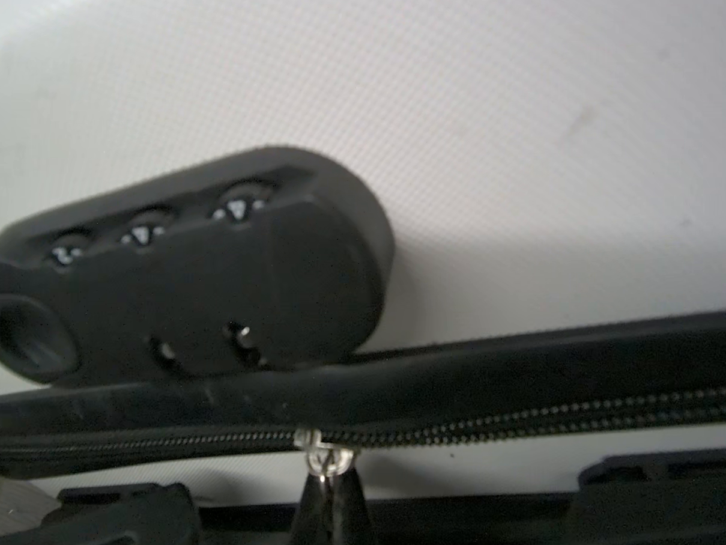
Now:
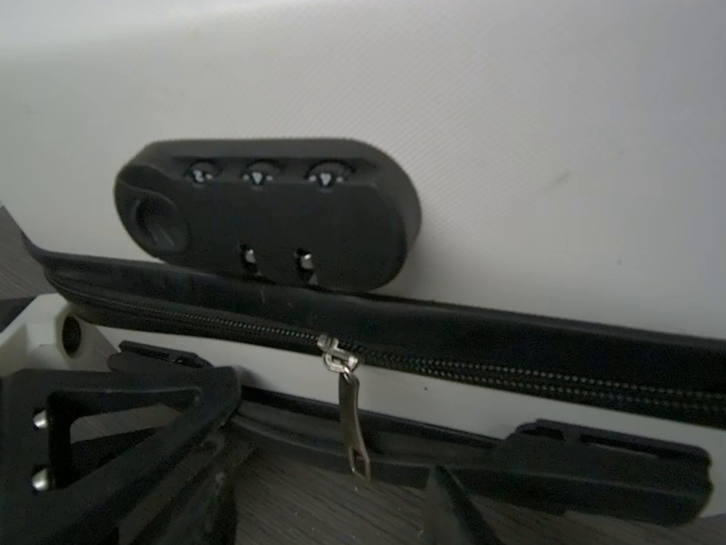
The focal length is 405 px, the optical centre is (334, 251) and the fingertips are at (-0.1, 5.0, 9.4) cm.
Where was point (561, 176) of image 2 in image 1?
[581, 115]
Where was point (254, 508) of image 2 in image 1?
out of view
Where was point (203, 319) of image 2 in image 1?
[149, 444]
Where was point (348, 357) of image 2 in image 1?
[338, 452]
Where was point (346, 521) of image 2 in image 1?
out of view
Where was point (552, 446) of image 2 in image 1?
[635, 494]
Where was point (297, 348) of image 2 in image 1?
[275, 449]
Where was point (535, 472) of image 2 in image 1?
[621, 540]
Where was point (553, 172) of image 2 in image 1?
[568, 112]
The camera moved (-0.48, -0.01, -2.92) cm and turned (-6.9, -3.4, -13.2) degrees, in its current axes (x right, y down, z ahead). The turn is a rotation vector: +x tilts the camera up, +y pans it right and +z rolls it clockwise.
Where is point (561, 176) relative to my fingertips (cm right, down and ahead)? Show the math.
In image 1: (581, 115)
Lens distortion: small
With the camera's turn undone = (581, 115) rotated by (6.9, 3.4, 13.2) degrees = (659, 121)
Shift in x = 659 − 561 = 98 px
Pixels from centre = 659 − 334 = 325 px
Depth = (focal length × move right − pixels from centre × move ahead) ÷ shift = (405 × (-0.48) − 325 × (-2.92)) ÷ 98 = (-194.4 − (-949)) ÷ 98 = 754.6 ÷ 98 = 7.7 cm
Right of the camera = (x − centre x) × depth ÷ focal length = (561 − 334) × 7.7 ÷ 405 = 4.3 cm
Down from the camera = (y − centre y) × depth ÷ focal length = (176 − 251) × 7.7 ÷ 405 = -1.4 cm
Offset = (right, down, depth) − fingertips = (4.3, -1.4, 7.7) − (-0.1, 5.0, 9.4) = (4.4, -6.4, -1.7) cm
Would the fingertips close on that exact spot? no
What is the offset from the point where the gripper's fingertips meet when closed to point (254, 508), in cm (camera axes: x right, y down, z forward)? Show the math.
In image 1: out of view, so can't triangulate
Depth ≈ 19.7 cm
Right of the camera ≈ -3.9 cm
Down from the camera ≈ 11.7 cm
Offset = (right, down, depth) − fingertips = (-3.9, 11.7, 19.7) − (-0.1, 5.0, 9.4) = (-3.8, 6.7, 10.3) cm
Would the fingertips close on that exact spot? no
